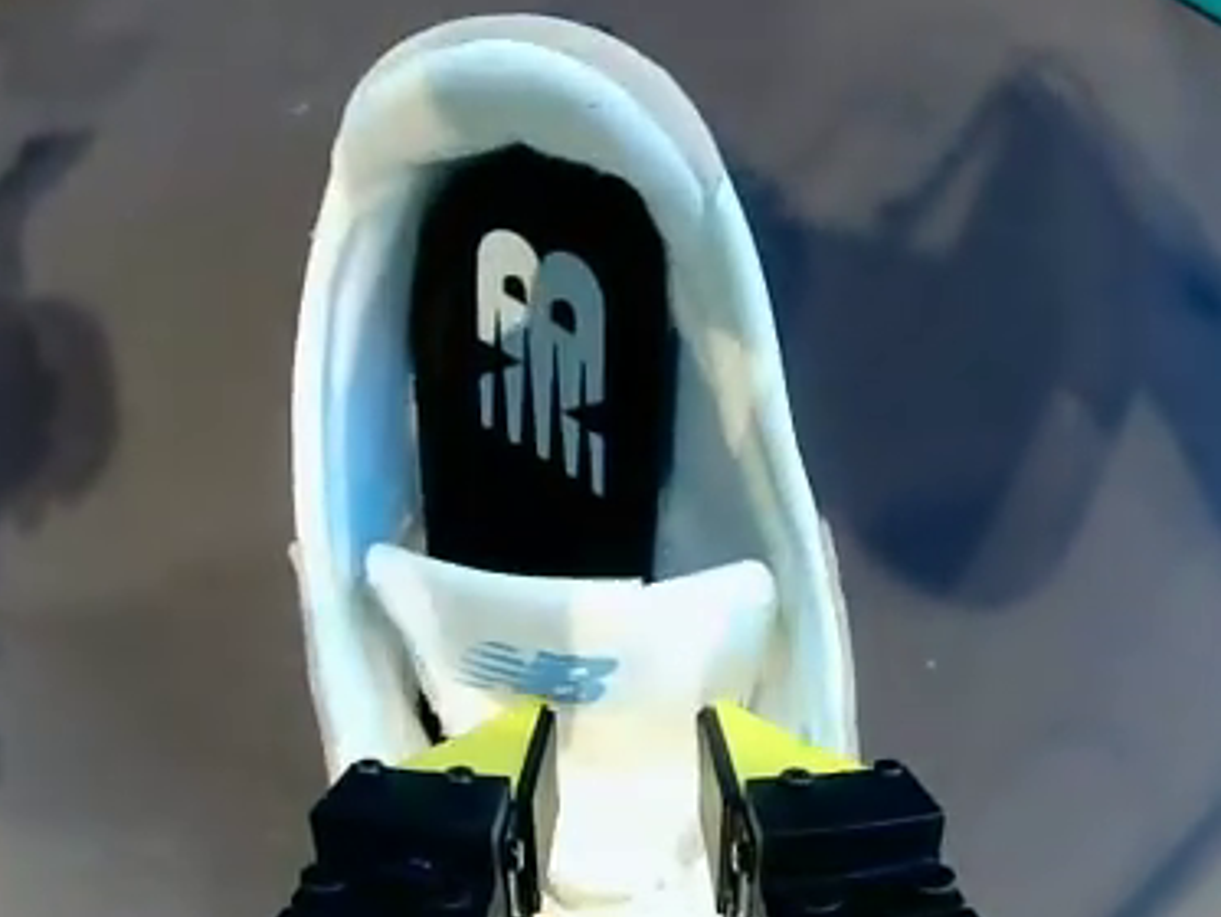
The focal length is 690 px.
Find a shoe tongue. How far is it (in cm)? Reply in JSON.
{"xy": [610, 646], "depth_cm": 10.2}
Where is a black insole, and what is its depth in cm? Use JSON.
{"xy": [538, 283], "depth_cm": 14.8}
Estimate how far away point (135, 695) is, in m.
0.205
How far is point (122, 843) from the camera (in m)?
0.219
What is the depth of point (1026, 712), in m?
0.235
